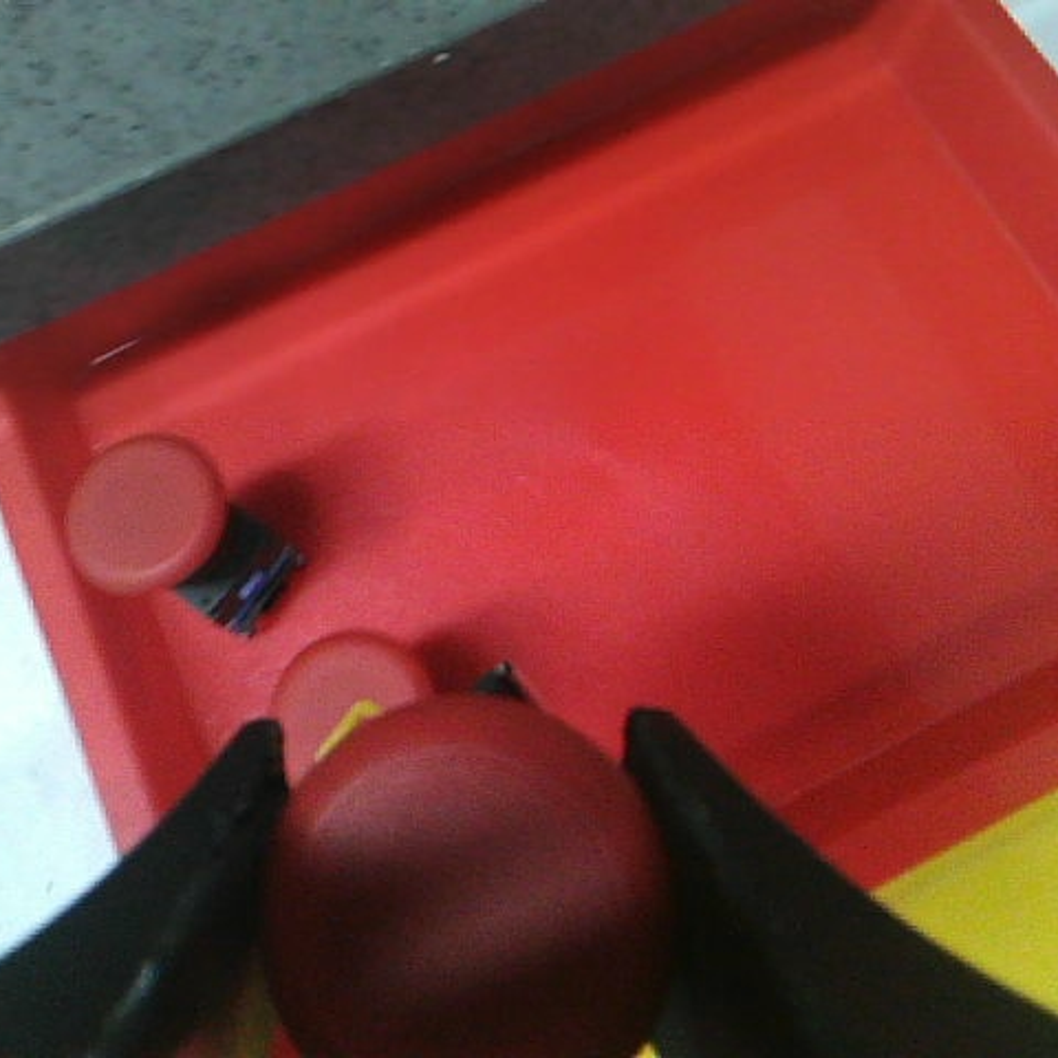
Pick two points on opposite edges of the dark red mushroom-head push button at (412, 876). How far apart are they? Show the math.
Actual size ~ 3.3 cm
Endpoints: (267, 876), (666, 876)
Size in pixels = 666 - 267 = 399 px
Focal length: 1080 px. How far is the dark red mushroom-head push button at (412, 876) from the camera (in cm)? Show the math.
Distance = focal length * actual size / size in pixels = 1080 * 3.3 / 399 = 8.9 cm
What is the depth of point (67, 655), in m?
0.296
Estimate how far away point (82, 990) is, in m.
0.068
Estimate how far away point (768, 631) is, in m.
0.308
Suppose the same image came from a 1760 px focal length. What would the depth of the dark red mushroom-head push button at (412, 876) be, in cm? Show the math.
Distance = focal length * actual size / size in pixels = 1760 * 3.3 / 399 = 14.6 cm
